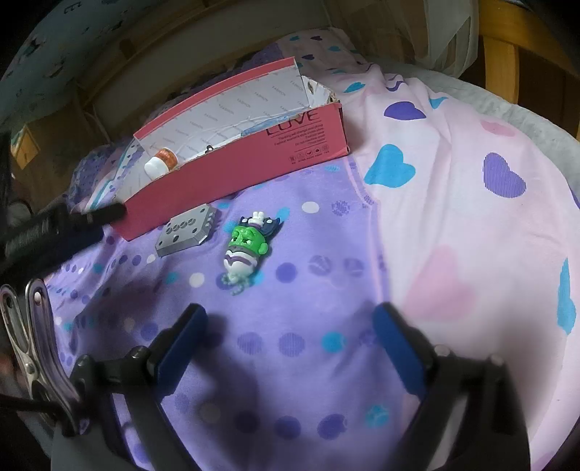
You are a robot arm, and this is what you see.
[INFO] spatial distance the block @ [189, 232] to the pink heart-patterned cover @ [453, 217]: 7.3 inches
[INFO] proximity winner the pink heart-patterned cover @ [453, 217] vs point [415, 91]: the pink heart-patterned cover @ [453, 217]
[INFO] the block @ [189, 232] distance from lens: 6.6 inches
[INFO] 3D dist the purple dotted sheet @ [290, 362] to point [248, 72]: 13.0 inches
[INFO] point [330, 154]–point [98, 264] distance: 11.4 inches
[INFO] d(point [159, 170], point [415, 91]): 15.3 inches
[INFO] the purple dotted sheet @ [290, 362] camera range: 3.7 inches
